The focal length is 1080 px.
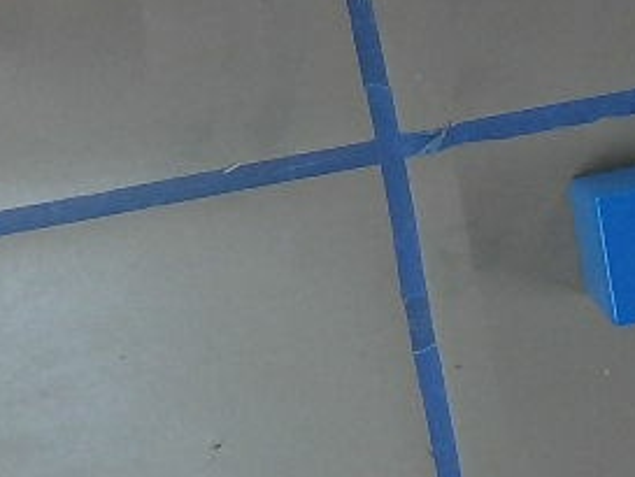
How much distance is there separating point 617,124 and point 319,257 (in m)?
0.130

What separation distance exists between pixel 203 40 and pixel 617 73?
16.3 centimetres

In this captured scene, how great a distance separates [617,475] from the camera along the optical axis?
45.0 cm

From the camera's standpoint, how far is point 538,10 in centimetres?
41.7

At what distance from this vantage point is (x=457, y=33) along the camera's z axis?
0.420m

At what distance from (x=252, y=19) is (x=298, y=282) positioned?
0.107 meters

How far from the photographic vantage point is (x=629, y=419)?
44.5 centimetres

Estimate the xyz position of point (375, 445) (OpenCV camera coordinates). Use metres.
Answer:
(0.024, 0.086, 0.452)

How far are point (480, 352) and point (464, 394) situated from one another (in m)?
0.019

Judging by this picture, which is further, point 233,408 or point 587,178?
point 233,408

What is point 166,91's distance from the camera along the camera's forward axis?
43.0 centimetres

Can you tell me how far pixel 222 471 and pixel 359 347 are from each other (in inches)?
3.10

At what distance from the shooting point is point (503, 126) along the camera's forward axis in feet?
1.398

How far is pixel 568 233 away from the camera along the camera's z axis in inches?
17.02

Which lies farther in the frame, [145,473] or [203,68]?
[145,473]

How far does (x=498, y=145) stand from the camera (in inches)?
16.82

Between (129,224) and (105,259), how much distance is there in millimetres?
18

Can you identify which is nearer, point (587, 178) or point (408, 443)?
point (587, 178)

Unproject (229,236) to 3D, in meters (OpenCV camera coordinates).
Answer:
(-0.036, -0.001, 0.440)

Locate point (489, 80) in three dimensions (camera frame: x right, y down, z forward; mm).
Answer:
(68, -62, 423)

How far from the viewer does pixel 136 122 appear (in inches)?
17.04
